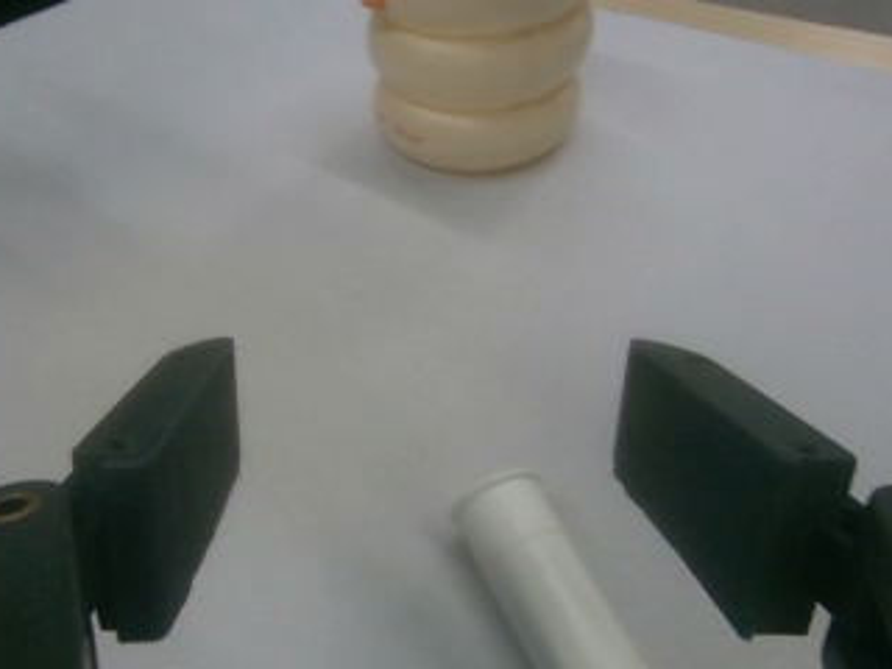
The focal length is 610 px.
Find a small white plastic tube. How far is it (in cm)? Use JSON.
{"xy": [544, 589], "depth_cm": 14.3}
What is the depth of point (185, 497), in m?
0.075
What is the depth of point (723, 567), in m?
0.073
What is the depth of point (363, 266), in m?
0.262
